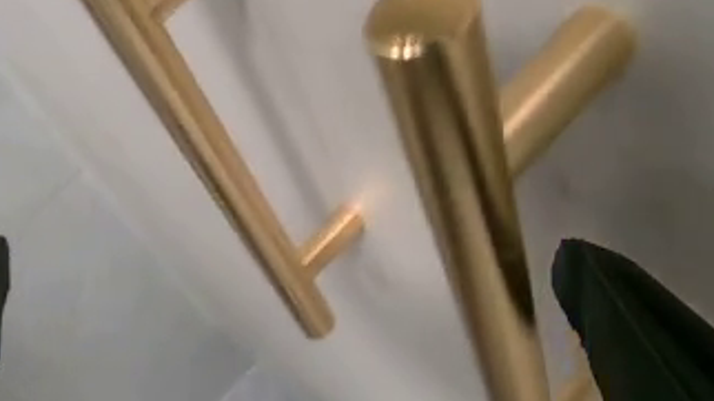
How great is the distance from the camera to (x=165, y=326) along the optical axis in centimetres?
74.0

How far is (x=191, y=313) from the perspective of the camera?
2.492ft

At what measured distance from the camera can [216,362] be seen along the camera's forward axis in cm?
80.8

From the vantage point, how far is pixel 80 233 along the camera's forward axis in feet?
2.065

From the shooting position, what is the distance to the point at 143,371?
74.1cm

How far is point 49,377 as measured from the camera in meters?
0.665

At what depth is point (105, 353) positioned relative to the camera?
0.700m

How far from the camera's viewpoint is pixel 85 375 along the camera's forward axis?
2.276 feet

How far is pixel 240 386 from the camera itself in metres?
0.820

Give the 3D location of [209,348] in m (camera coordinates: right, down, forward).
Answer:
(-0.166, 0.167, 0.794)

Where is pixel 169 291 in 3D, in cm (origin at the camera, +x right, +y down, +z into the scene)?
(-19.4, 9.3, 72.8)
